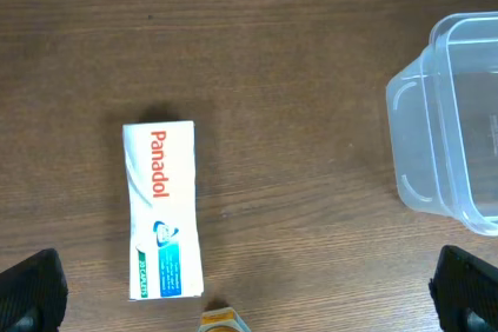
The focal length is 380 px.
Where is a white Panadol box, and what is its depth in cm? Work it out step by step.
Position in the image: (161, 210)
Endpoints: (158, 123), (167, 297)
Size in the image = √((167 − 158)² + (297 − 123)²) = 174 px
Actual size ≈ 11.9 cm
Depth = focal length × actual size / size in the image = 380 × 11.9 / 174 = 26.0 cm
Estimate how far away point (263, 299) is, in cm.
29.0
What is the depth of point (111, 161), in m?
0.297
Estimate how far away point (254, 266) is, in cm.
29.3
